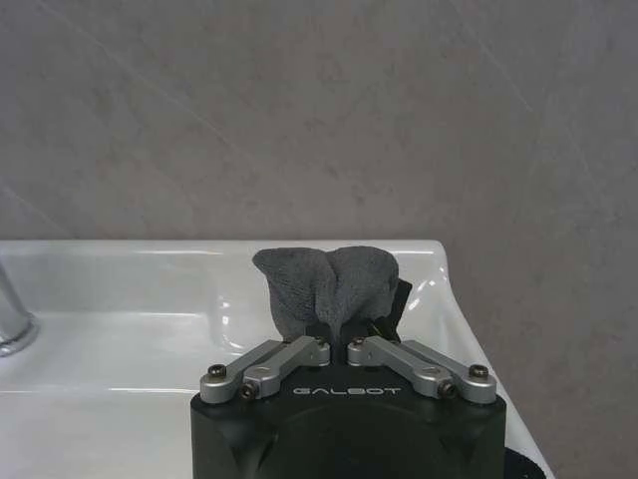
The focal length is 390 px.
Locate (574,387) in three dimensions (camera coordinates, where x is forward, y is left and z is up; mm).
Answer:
(479, -325, -182)

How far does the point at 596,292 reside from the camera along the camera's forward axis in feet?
1.352

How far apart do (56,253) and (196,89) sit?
0.656 ft

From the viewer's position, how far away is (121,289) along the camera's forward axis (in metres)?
0.362

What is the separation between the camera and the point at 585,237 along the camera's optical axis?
0.379 meters

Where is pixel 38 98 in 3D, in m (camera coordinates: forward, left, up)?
(0.310, 0.223, 0.116)

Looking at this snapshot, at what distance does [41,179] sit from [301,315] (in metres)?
0.294

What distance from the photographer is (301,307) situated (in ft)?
0.656

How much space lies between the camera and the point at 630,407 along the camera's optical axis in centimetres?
49.9

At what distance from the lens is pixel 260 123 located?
0.323 metres

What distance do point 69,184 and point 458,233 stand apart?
0.363 metres

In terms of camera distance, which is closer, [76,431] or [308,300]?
[308,300]

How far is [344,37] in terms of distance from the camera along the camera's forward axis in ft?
0.960

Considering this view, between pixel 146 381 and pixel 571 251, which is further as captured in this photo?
pixel 571 251

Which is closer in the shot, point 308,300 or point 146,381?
point 308,300

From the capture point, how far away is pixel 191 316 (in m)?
0.360

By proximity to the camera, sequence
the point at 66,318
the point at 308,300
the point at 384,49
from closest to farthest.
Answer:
the point at 308,300 → the point at 384,49 → the point at 66,318

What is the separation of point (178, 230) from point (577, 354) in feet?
1.540

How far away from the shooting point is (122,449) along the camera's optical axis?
290 mm

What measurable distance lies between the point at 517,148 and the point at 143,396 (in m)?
0.376

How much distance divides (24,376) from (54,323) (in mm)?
56

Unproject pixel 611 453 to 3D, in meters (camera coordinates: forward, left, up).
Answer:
(0.535, -0.413, -0.294)

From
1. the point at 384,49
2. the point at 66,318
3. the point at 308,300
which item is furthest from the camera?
the point at 66,318
